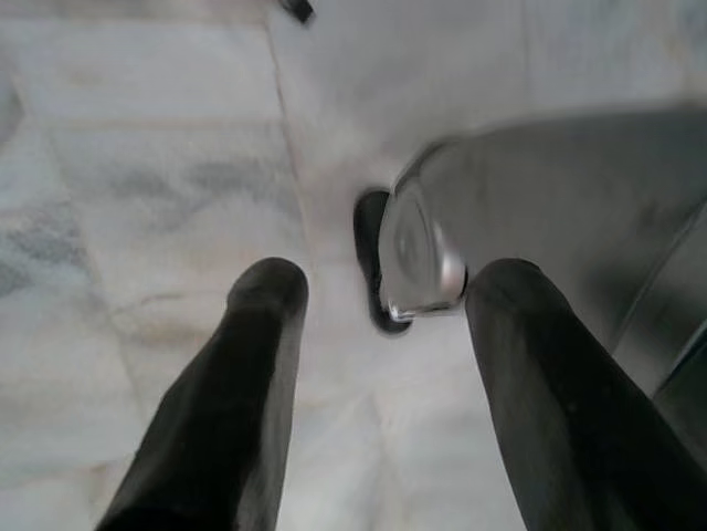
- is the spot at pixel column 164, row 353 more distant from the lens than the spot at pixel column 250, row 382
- yes
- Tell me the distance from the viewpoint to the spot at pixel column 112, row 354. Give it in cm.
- 55.4 cm
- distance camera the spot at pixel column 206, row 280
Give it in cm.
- 55.2 cm
